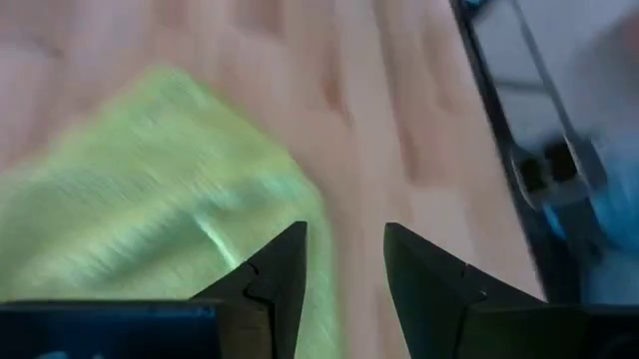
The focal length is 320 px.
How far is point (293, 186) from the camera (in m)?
0.204
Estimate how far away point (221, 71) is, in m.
0.223
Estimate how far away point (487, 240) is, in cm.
22.9
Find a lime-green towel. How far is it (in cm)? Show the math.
Location: (163, 192)
Opposite edges: (16, 171), (330, 232)
Size in the image = √((330 − 16)² + (232 − 171)²) = 320 px
Actual size ≈ 17.0 cm
Distance from the camera = focal length × actual size ÷ size in the image = 320 × 17.0 ÷ 320 = 17.0 cm
